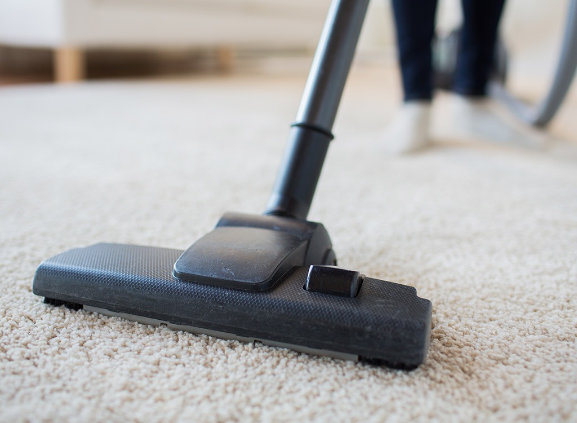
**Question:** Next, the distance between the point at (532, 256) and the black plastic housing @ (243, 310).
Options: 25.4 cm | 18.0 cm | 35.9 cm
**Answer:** 25.4 cm

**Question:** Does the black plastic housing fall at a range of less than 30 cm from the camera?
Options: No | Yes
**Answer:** No

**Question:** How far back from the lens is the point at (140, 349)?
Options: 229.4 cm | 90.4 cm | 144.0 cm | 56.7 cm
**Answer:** 56.7 cm

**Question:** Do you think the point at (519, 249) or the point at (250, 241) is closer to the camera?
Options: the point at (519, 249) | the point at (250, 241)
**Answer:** the point at (250, 241)

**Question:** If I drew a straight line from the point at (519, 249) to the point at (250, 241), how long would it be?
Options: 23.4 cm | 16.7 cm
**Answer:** 23.4 cm

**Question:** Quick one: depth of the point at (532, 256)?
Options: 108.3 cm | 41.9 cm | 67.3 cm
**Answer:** 67.3 cm

